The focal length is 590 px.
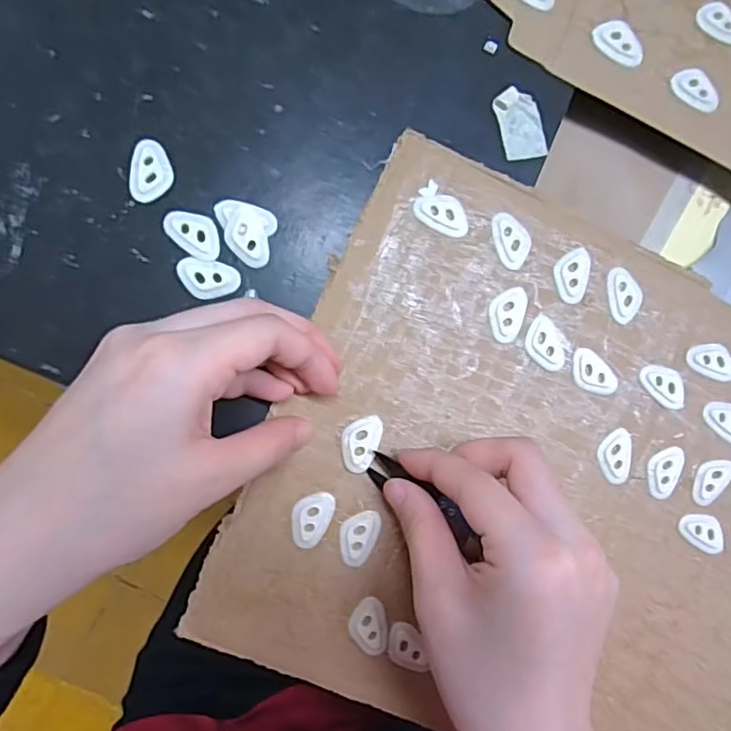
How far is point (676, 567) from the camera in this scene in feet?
0.87

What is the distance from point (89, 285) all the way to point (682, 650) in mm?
321

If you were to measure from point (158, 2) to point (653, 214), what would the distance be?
0.830 ft

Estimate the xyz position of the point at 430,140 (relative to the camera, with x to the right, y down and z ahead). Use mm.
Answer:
(31, -102, 278)

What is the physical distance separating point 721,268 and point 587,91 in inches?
4.35

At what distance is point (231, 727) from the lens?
0.36 meters

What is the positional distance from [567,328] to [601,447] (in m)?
0.06

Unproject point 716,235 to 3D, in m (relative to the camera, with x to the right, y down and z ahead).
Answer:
(0.189, -0.069, 0.308)

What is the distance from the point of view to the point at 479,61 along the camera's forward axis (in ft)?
0.93

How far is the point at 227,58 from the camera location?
0.28 m

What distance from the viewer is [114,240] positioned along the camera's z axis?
10.59 inches

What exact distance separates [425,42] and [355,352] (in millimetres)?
146

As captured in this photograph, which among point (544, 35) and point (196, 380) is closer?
point (196, 380)

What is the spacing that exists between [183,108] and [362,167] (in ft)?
0.26

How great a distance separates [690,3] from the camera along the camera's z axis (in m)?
0.29

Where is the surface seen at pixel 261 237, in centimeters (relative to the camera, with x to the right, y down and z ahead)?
(-4.5, -5.5, 27.1)

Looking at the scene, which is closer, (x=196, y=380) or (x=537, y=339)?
(x=196, y=380)

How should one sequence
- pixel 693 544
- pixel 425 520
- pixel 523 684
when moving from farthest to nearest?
pixel 693 544
pixel 425 520
pixel 523 684

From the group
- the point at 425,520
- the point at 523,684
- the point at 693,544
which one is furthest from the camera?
the point at 693,544

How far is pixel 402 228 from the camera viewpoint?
272 mm

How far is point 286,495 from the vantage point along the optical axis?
26.2 cm

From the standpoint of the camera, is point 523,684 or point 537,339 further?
point 537,339

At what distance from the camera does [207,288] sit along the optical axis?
26.8 centimetres
